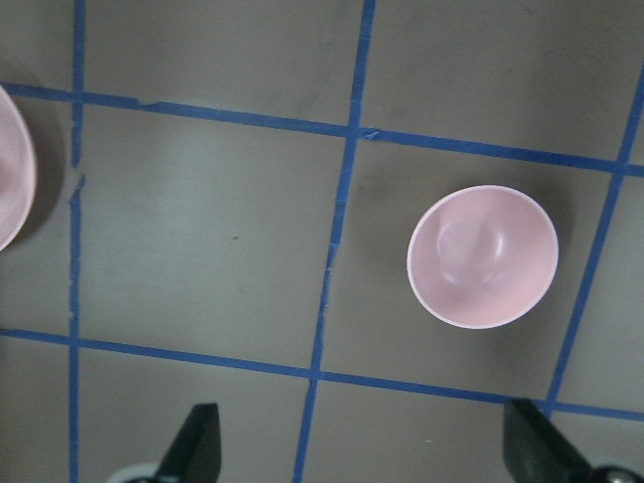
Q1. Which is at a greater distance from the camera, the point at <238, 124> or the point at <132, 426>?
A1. point at <132, 426>

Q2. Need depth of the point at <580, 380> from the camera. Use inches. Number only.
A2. 17.9

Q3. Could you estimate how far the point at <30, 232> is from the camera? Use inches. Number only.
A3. 17.3

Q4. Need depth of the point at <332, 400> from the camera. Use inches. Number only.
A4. 18.6

